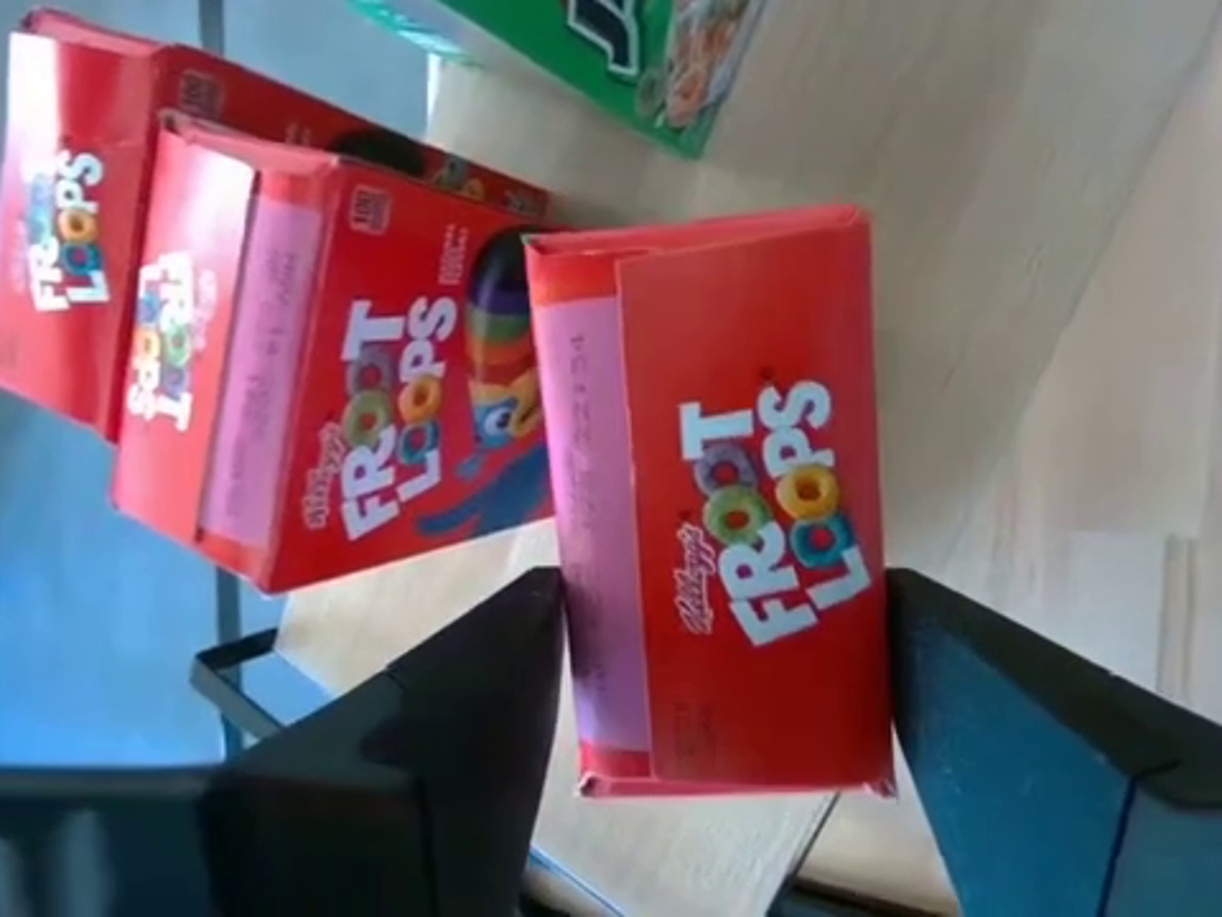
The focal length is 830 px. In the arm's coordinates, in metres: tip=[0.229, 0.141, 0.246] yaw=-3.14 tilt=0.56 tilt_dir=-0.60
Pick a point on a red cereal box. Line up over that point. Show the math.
Red cereal box: at (726, 574)
Spot straight below the gripper: (733, 609)
Offset right in the picture ≈ 0.004 m
Offset up in the picture ≈ 0.007 m
Picture right, in the arm's axes = (cos(yaw), sin(yaw)) = (cos(-3.14), sin(-3.14)) = (-1.000, -0.002)
Picture up, in the arm's axes = (-sin(yaw), cos(yaw)) = (0.002, -1.000)
Move = offset right × picture right + offset up × picture up = 0.004 × (-1.000, -0.002) + 0.007 × (0.002, -1.000) = (-0.004, -0.007) m
New position = tip + move = (0.229, 0.141) + (-0.004, -0.007) = (0.225, 0.134) m
Length of the move = √((-0.004)² + (-0.007)²) = 0.008 m
Lined up already (within 0.02 m)? 0.008 < 0.02, so yes
